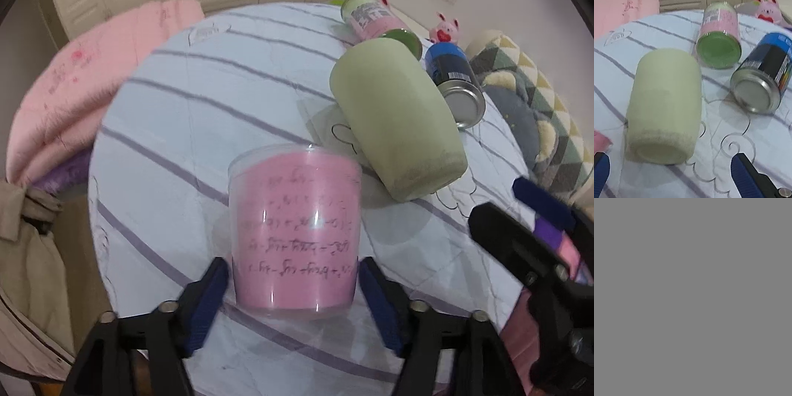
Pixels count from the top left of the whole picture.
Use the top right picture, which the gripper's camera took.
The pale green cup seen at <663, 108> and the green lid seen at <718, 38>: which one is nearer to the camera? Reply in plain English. The pale green cup is closer to the camera.
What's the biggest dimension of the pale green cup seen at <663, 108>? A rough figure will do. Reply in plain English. I'd guess 12 cm.
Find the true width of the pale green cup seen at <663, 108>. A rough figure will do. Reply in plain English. About 7 cm.
